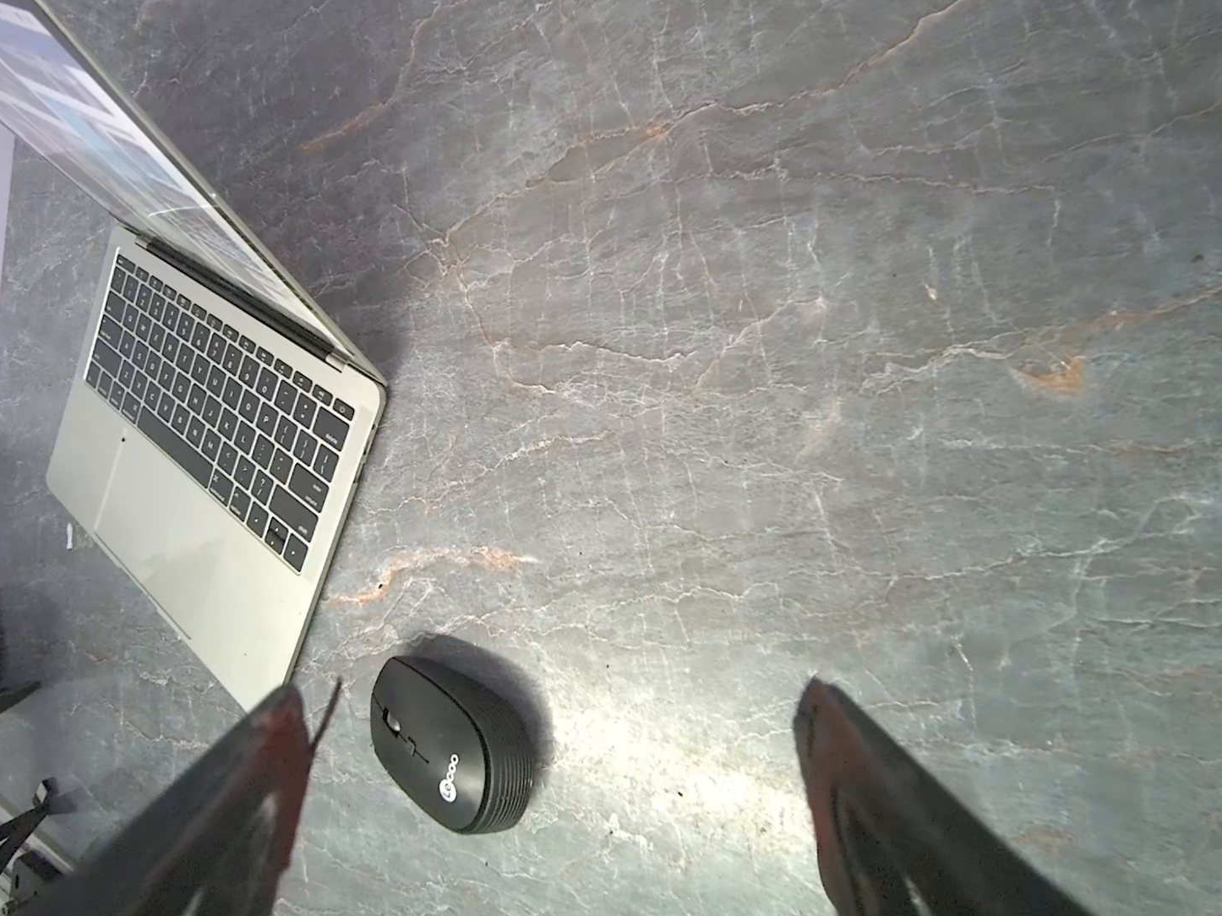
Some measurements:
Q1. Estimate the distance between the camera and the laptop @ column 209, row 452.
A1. about 15.2 inches

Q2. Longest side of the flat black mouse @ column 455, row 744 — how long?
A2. about 3.7 inches

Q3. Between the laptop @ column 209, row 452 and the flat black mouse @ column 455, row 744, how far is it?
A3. about 9.9 inches

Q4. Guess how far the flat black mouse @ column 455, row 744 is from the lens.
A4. about 10.4 inches

